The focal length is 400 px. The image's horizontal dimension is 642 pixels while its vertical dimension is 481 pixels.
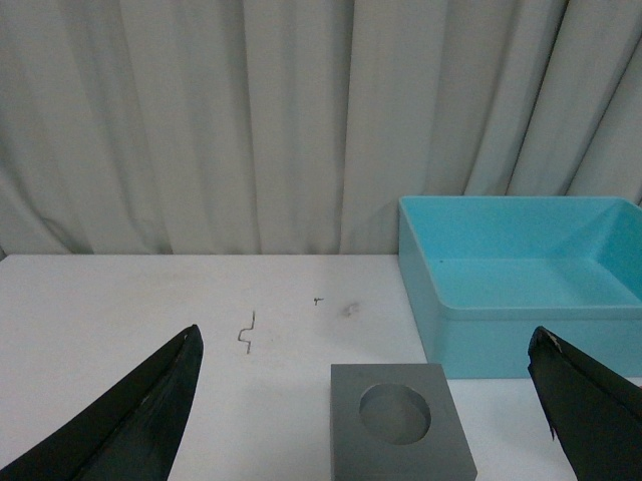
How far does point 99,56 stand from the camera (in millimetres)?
441

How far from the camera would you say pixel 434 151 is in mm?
515

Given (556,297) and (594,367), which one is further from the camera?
(556,297)

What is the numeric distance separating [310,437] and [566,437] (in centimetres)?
30.7

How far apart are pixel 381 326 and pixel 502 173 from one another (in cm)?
26.5

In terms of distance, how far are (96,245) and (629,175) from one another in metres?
0.754

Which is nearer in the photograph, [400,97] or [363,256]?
[400,97]

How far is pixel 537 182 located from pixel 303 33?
0.363 metres

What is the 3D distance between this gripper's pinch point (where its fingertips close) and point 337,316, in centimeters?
39.1

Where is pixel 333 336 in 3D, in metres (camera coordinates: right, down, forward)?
(0.015, 0.103, 0.460)

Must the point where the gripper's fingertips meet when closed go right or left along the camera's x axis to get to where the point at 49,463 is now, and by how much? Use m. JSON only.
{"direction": "left", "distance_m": 0.049}

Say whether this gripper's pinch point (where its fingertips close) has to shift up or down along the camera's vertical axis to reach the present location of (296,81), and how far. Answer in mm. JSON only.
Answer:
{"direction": "up", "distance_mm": 207}

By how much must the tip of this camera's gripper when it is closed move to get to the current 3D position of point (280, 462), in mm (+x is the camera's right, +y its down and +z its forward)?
(-43, 163, 237)

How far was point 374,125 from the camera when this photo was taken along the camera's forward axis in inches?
18.54

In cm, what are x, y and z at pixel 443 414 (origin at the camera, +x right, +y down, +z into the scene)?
(9.0, 12.3, 29.1)

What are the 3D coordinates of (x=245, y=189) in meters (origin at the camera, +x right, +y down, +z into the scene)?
(-0.100, -0.075, 0.534)

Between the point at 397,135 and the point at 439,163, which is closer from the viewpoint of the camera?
the point at 397,135

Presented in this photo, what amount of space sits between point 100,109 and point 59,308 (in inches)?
9.91

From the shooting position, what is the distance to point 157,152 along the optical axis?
49.1 cm

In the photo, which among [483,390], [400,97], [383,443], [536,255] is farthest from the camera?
[536,255]

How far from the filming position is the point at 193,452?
0.346m

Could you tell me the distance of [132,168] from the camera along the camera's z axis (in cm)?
52.0

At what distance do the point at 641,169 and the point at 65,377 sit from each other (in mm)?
740

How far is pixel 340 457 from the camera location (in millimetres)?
263

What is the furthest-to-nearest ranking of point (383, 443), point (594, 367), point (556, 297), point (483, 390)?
1. point (556, 297)
2. point (483, 390)
3. point (383, 443)
4. point (594, 367)

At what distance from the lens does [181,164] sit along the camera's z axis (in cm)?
50.3

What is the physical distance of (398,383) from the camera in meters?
0.309
